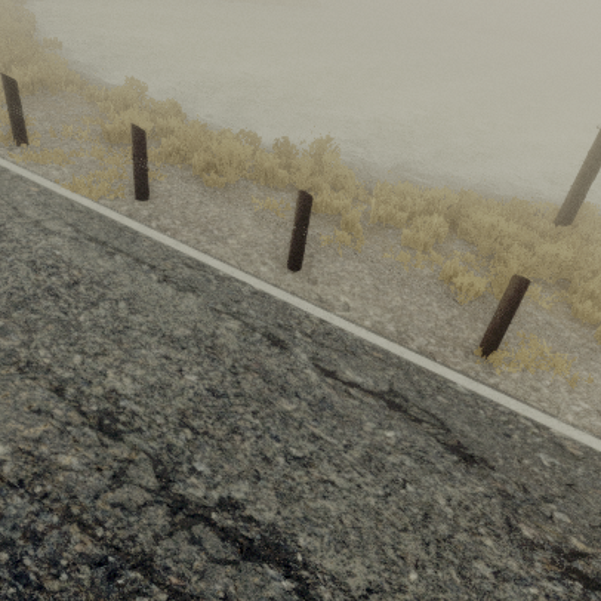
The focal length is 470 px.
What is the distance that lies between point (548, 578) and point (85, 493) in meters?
2.98

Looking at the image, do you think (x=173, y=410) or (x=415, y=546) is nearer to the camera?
(x=415, y=546)

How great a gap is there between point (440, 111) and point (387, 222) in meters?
11.5

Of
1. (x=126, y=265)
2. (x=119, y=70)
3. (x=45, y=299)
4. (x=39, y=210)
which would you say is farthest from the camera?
(x=119, y=70)

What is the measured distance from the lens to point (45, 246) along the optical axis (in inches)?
206

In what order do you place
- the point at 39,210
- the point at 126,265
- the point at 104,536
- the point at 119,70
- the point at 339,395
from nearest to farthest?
the point at 104,536 < the point at 339,395 < the point at 126,265 < the point at 39,210 < the point at 119,70

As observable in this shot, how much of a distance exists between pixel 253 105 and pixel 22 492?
12.0 m

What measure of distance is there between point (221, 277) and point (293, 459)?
2488 millimetres

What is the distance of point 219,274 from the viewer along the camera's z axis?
5358 millimetres

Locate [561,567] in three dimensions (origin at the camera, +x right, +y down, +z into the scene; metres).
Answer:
(1.73, 1.76, 3.02)

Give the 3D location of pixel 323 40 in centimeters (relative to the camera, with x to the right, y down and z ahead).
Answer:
(141, -1496, 2720)

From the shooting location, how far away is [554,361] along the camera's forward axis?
5.07 m

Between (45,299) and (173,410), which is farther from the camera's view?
(45,299)

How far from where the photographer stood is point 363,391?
13.5ft

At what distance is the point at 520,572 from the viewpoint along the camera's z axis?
9.71 feet

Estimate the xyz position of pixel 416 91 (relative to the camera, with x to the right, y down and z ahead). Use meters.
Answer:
(4.91, -8.75, 19.47)

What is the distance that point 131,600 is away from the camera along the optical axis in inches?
101

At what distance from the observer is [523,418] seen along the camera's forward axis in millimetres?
4176

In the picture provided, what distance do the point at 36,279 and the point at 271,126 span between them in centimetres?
826

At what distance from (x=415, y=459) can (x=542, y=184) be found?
10.1 metres

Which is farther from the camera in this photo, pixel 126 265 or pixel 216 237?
pixel 216 237

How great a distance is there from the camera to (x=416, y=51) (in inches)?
1228

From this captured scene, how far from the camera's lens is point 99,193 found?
21.9 feet
